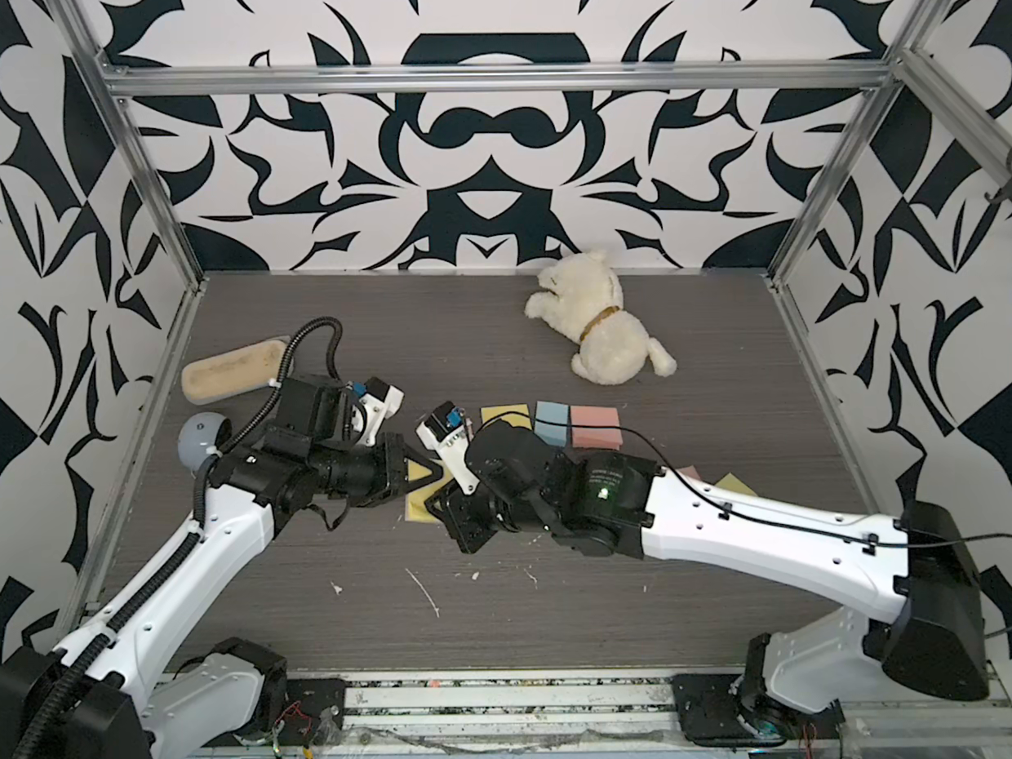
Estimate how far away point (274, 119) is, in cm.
101.8
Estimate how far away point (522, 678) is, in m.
0.787
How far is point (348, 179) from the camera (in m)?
1.096
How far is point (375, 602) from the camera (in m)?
0.845
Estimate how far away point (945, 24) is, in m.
0.857
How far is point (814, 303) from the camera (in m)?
1.156
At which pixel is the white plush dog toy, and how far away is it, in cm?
(581, 297), 105.4 cm
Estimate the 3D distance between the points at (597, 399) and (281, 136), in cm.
68.8
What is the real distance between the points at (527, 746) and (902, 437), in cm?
70.7
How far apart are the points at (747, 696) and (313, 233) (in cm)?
98.2
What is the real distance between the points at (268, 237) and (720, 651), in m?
1.005
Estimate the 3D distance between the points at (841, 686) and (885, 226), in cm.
71.4
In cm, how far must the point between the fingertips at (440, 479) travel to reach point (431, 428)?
13.7
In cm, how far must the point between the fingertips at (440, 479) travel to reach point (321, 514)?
16.7
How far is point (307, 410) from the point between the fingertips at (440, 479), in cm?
21.5
